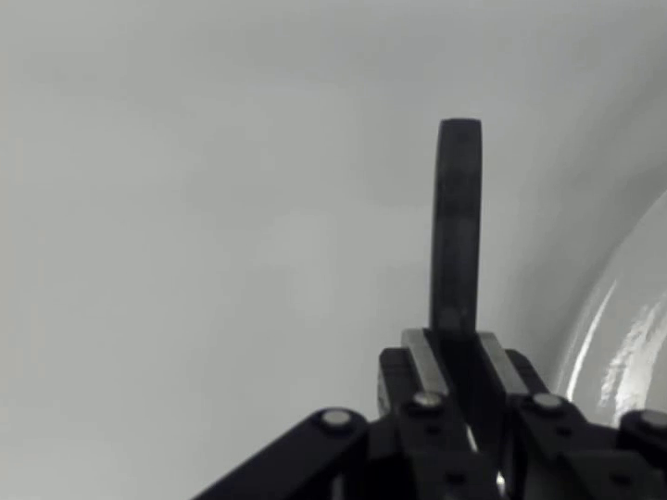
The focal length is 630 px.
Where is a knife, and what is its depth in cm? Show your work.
Pixel: (458, 222)
Edges: (452, 339), (460, 119)
Span in the image = √((460 − 452)² + (339 − 119)²) = 220 px
Real span ≈ 5.6 cm
Distance = focal length × real span / span in the image = 630 × 5.6 / 220 = 16.0 cm
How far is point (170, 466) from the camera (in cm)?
23.8
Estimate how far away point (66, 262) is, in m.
0.225
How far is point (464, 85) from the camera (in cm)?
20.0
